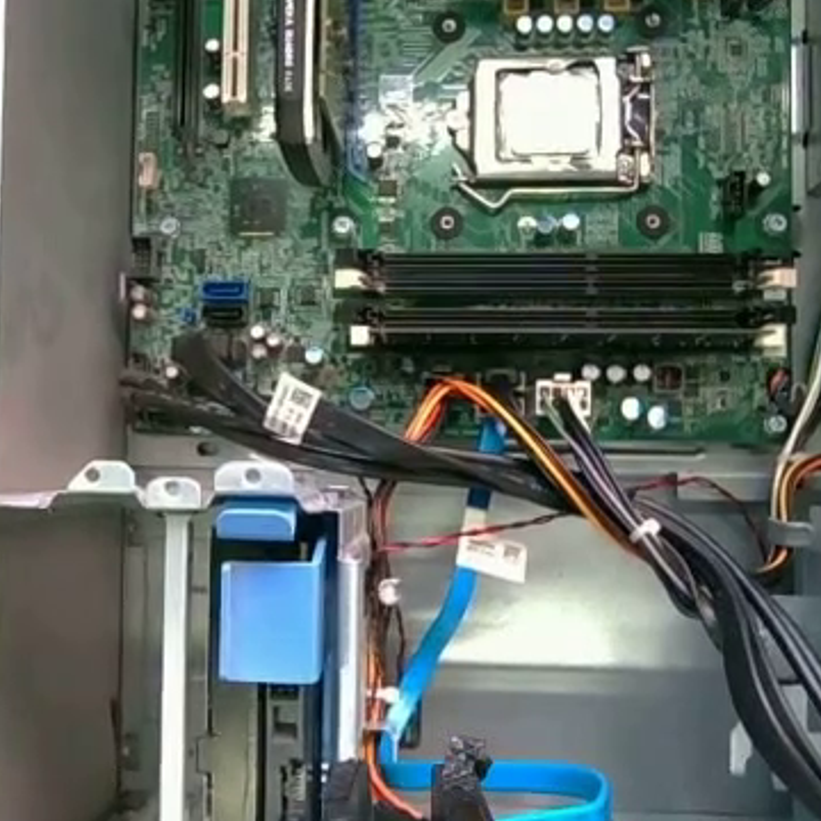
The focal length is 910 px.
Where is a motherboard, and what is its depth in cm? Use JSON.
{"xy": [464, 128], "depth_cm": 33.3}
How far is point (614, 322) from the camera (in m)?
0.32
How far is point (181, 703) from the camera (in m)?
0.20
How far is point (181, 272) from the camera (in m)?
0.34
